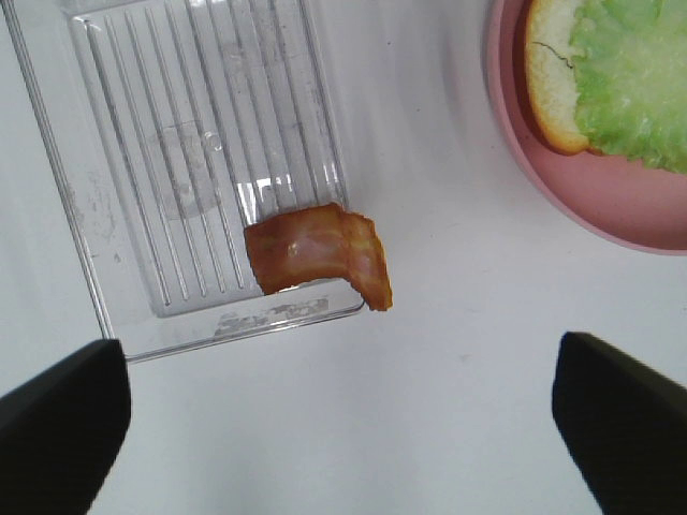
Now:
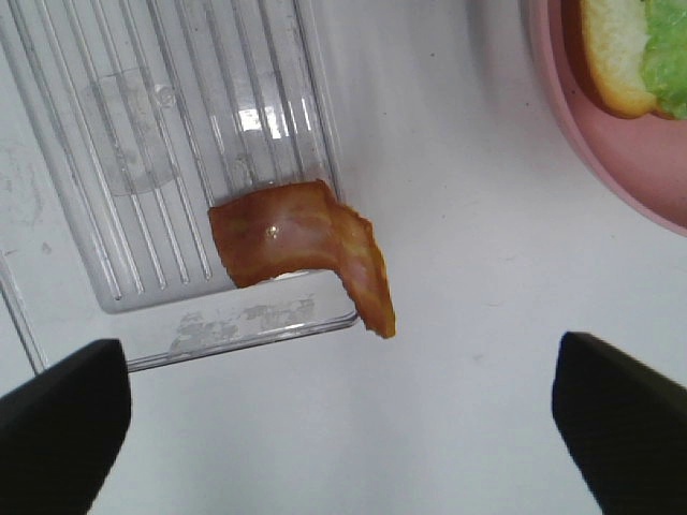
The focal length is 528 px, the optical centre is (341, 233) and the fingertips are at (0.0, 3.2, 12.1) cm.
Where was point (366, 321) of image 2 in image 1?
[370, 303]
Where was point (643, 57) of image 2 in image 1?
[575, 109]
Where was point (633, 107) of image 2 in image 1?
[571, 146]
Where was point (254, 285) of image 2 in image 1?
[279, 292]
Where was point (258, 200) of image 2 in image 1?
[283, 220]
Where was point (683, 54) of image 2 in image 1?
[604, 106]
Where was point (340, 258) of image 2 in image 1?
[349, 260]
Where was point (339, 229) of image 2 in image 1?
[348, 234]
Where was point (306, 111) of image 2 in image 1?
[322, 152]
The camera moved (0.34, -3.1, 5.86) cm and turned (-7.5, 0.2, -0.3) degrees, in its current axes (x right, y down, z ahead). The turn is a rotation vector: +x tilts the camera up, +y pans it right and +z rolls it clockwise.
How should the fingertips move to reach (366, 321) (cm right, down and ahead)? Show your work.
Match in image 1: (370, 303)
Lens distortion: small
With the camera's turn undone = (370, 303) rotated by (7.5, -0.2, 0.3) degrees = (368, 234)
Parallax in y = 234 − 321 = -87 px
Pixels from centre = 234 − 233 = 1 px
Depth = (focal length × move down − pixels from centre × move ahead) / parallax = (528 × (-3.1) − 1 × 5.86) / (-87) = (-1636.8 − 5.86) / (-87) = -1642.66 / (-87) = 18.9 cm
Right of the camera = (x − centre x) × depth / focal length = (366 − 341) × 18.9 / 528 = 0.9 cm
Down from the camera = (y − centre y) × depth / focal length = (321 − 233) × 18.9 / 528 = 3.1 cm
From the fingertips = (right, down, depth) − fingertips = (0.9, 3.1, 18.9) − (0.0, 3.2, 12.1) = (0.9, -0.1, 6.8) cm
Between the fingers? no
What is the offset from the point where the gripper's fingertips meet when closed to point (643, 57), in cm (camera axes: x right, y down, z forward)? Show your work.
Match in image 1: (575, 109)
Lens distortion: small
With the camera's turn undone = (575, 109) rotated by (7.5, -0.2, 0.3) degrees = (583, 35)
Parallax in x = 583 − 643 = -60 px
Pixels from centre = 583 − 341 = 242 px
Depth = (focal length × move right − pixels from centre × move ahead) / parallax = (528 × 0.34 − 242 × 5.86) / (-60) = (179.52 − 1418.12) / (-60) = -1238.6 / (-60) = 20.6 cm
Right of the camera ≈ 11.6 cm
Down from the camera ≈ -6.8 cm
From the fingertips = (right, down, depth) − fingertips = (11.6, -6.8, 20.6) − (0.0, 3.2, 12.1) = (11.6, -10.0, 8.5) cm
Between the fingers? no
